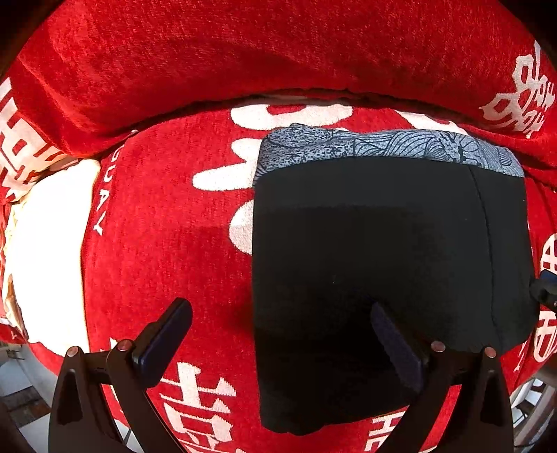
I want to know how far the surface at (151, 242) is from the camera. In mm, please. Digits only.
185
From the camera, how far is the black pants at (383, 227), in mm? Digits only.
129
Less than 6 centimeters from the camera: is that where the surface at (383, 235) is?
No.
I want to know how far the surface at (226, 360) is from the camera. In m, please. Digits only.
0.156
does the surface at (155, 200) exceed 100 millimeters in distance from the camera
Yes.
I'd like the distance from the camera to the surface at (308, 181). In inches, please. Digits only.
5.8
